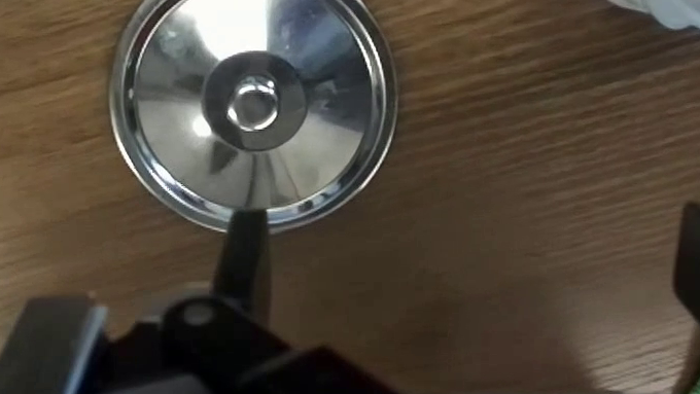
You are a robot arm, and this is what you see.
From the camera, how far is the spot at column 196, row 201 in cm? Format: JSON
Answer: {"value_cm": 27.8}
Give me the range from the camera to the spot at column 486, row 47. (Unit: cm) Format: JSON
Answer: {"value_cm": 26.5}
Where in the image do you see a metal lid, and how far from the camera (in cm)? Format: JSON
Answer: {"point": [254, 99], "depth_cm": 26.7}
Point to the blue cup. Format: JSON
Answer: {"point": null}
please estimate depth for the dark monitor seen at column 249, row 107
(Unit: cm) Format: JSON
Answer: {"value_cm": null}
